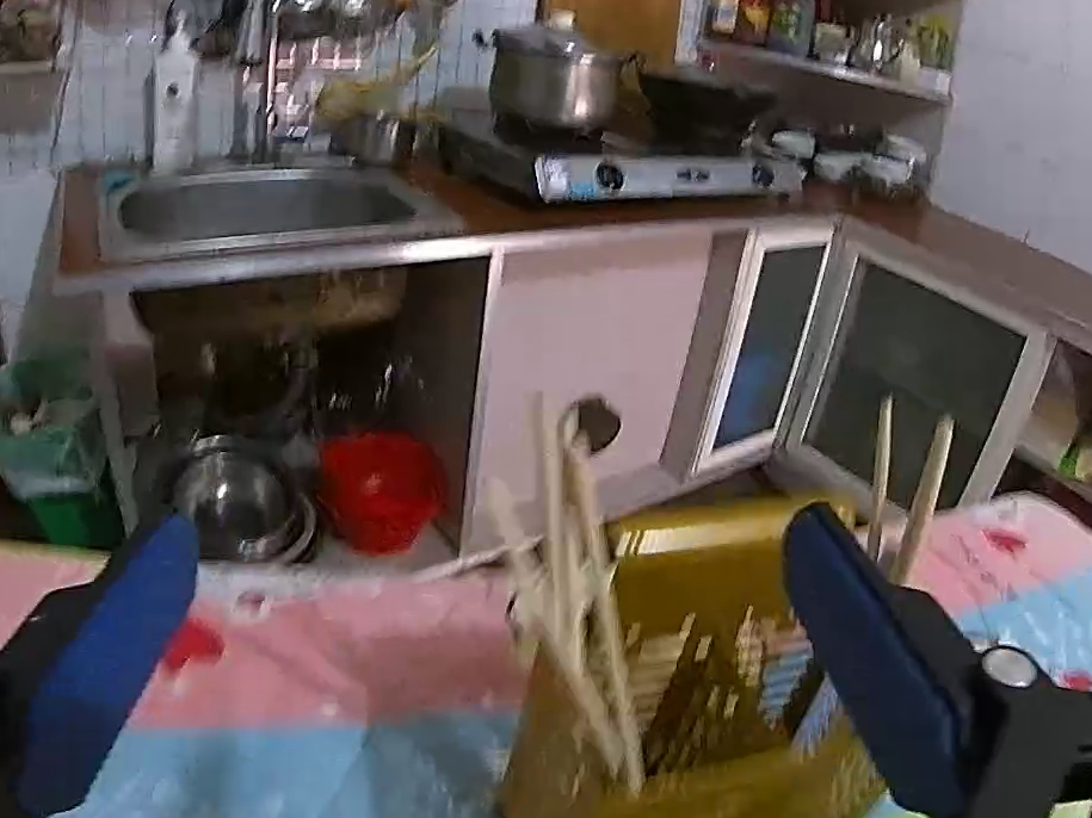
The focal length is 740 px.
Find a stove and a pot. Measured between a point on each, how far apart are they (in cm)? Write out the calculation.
Stove: at (548, 167), depth ≈ 116.7 cm
Pot: at (548, 76), depth ≈ 124.1 cm
Gap in the image plane ≈ 17.8 cm
Depth gap = 124.1 - 116.7 = 7.4 cm
Distance = √(gap in the image plane² + depth gap²) = √(17.8² + 7.4²) = 19.3 cm
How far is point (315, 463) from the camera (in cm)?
134.6
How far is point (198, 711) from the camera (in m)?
0.30
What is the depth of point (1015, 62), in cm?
152.2
